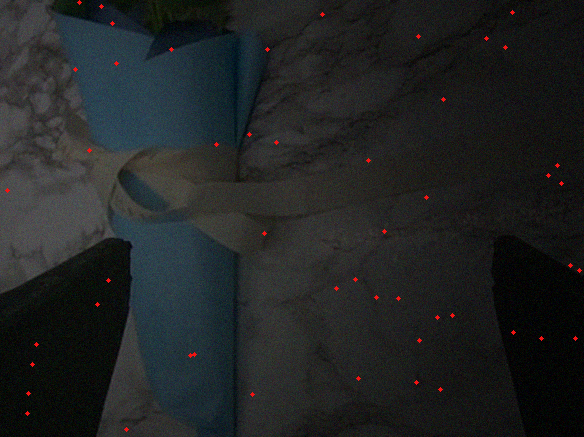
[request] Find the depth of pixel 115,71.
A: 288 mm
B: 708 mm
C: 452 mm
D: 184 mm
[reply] C
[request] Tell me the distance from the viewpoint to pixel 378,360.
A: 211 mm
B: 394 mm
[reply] B
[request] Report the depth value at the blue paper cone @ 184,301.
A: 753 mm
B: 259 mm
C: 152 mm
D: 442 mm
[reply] D
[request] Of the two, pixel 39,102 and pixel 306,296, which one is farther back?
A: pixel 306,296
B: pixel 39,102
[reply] B
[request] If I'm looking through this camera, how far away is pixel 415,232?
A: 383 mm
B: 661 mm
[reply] A
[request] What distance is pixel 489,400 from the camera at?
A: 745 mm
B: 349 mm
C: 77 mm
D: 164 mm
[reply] B
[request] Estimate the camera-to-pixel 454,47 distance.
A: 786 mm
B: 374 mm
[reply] B
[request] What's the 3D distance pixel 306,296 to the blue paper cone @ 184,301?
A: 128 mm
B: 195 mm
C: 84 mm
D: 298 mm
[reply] C
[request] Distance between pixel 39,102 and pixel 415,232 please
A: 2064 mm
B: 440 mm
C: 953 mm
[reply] B
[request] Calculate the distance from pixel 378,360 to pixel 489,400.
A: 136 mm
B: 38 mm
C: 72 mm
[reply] C
